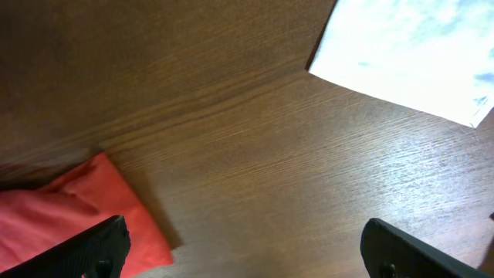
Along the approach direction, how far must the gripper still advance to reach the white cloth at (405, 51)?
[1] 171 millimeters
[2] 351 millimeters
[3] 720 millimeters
[1]
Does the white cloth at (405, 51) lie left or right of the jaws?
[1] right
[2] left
[1]
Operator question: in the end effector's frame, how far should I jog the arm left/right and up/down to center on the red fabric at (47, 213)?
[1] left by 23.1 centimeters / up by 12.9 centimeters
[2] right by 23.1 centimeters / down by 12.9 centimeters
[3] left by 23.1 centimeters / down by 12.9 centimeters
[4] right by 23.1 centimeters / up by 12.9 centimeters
[3]
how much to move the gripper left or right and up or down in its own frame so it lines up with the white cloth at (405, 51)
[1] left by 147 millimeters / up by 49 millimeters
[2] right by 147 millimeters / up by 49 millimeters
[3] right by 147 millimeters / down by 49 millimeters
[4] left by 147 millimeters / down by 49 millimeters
[2]
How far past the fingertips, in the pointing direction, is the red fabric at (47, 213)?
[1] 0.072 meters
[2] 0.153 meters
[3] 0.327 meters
[2]
